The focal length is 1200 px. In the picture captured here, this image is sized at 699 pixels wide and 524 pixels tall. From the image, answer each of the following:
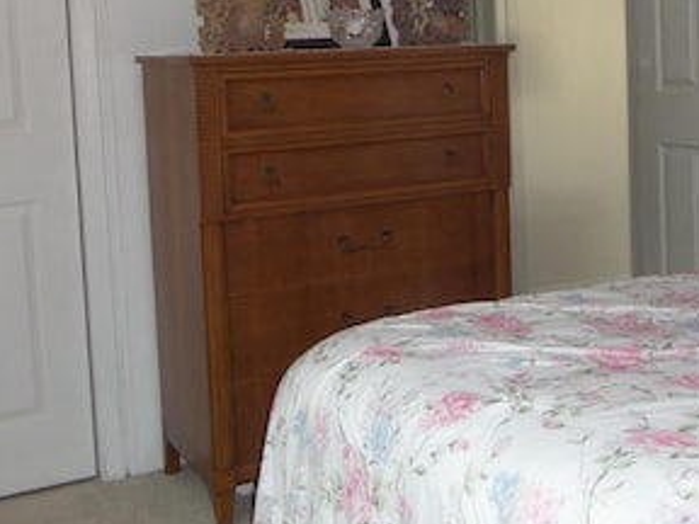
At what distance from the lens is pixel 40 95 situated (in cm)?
324

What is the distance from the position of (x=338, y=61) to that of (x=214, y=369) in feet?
2.66

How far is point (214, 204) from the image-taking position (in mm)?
2913

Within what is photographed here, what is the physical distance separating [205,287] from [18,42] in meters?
0.85

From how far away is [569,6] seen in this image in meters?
5.14

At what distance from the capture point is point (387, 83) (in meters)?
3.09

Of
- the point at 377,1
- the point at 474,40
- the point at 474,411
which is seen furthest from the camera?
the point at 474,40

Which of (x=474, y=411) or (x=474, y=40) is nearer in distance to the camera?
(x=474, y=411)

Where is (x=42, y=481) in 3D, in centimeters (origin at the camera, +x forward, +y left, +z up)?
(340, 81, -58)

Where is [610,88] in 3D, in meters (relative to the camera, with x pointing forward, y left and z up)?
(5.22, -1.16, 0.77)

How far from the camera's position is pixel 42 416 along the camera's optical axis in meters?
3.38

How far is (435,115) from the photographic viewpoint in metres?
3.16

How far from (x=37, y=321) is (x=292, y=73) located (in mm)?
991

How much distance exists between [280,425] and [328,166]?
1.09m

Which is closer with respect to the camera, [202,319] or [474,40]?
[202,319]

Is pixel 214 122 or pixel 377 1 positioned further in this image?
pixel 377 1

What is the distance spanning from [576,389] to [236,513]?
1638 millimetres

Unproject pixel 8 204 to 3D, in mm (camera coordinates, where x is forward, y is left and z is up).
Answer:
(3260, 886, 156)

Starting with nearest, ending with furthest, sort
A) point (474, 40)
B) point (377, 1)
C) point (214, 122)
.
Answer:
point (214, 122)
point (377, 1)
point (474, 40)

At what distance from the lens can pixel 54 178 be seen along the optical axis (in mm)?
3298

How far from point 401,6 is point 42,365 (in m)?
1.36

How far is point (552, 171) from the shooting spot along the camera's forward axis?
17.2 feet

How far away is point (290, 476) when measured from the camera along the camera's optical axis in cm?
205
